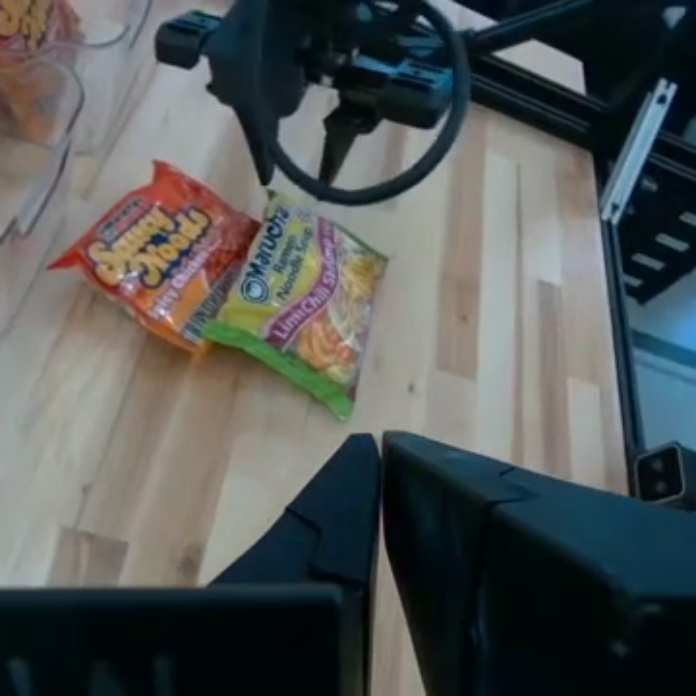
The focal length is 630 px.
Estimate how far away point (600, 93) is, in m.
0.806
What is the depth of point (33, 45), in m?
0.445
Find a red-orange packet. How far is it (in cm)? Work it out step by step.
Position in the image: (159, 256)
Edges: (107, 212), (229, 291)
Size in the image = √((229 - 107)² + (291 - 212)²) = 145 px
True size ≈ 10.0 cm
Depth = focal length × true size / size in the image = 630 × 10.0 / 145 = 43.4 cm
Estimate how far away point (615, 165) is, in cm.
73.7
